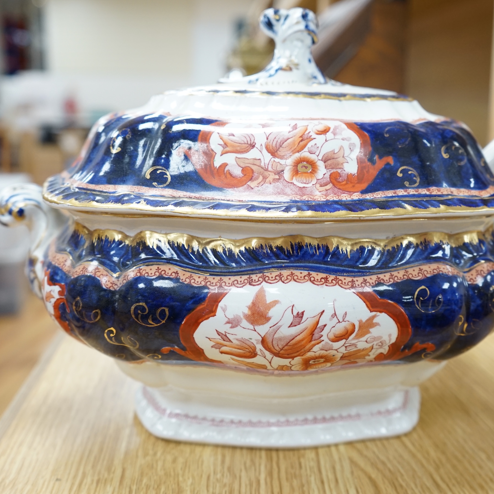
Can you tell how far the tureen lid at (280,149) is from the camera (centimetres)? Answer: 46.1 cm
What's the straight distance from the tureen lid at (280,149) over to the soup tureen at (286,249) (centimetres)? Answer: 6.2 cm
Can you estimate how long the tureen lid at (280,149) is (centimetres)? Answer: 27.2 cm
